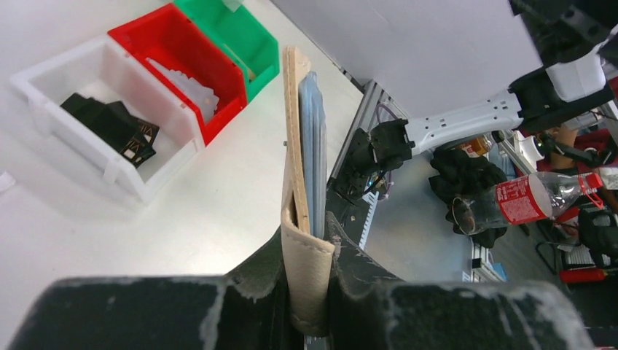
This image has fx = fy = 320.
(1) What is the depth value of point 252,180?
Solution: 53.4 cm.
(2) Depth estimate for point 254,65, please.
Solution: 61.4 cm.
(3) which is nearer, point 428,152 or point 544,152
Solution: Point 428,152.
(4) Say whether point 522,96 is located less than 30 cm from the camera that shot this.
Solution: No.
